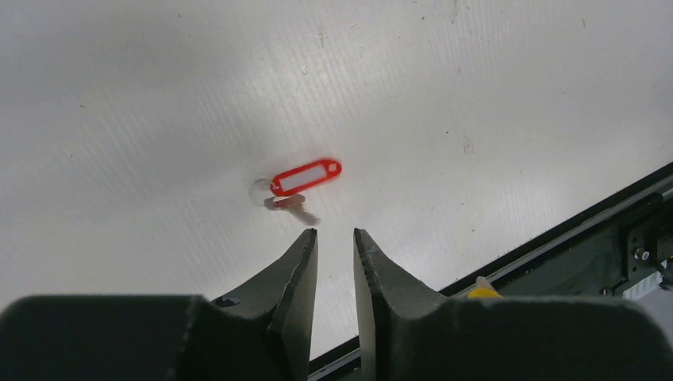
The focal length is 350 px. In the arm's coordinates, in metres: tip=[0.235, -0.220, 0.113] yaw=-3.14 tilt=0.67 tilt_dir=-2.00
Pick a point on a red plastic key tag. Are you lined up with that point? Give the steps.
Red plastic key tag: pixel (309, 175)
Spot straight below the gripper: (296, 186)
Error right in the picture ≈ 0.009 m
Error up in the picture ≈ 0.007 m
Picture right, in the arm's axes = (cos(yaw), sin(yaw)) = (cos(-3.14), sin(-3.14)) = (-1.000, -0.002)
Picture up, in the arm's axes = (-sin(yaw), cos(yaw)) = (0.002, -1.000)
Move = error right × picture right + error up × picture up = 0.009 × (-1.000, -0.002) + 0.007 × (0.002, -1.000) = (-0.009, -0.007) m
New position = tip + move = (0.235, -0.220) + (-0.009, -0.007) = (0.226, -0.227) m
Length of the move = √((-0.009)² + (-0.007)²) = 0.011 m
Lined up (within 0.02 m)? 0.011 < 0.02, so yes
